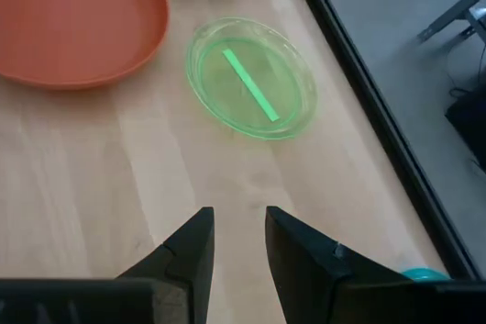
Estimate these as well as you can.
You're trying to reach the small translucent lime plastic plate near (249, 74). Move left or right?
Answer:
right
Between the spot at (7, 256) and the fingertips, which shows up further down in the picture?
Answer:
the spot at (7, 256)
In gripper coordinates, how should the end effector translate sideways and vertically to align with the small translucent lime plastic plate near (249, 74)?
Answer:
3.5 cm to the right; 3.6 cm up
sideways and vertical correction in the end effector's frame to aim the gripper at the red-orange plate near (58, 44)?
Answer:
14.9 cm to the left; 6.6 cm up
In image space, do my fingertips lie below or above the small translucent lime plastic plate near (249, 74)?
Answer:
below
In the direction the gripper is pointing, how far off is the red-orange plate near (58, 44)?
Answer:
~19.5 cm
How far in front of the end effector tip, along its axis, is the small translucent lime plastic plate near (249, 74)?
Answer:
~25.4 cm
